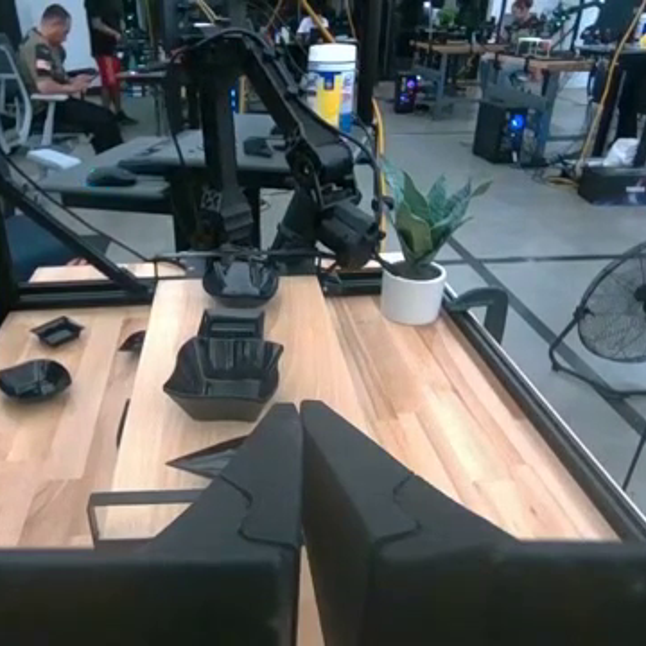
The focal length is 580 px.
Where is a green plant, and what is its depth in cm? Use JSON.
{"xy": [431, 216], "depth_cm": 82.9}
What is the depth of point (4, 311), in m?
0.951
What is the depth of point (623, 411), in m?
2.048
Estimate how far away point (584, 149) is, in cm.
427.9
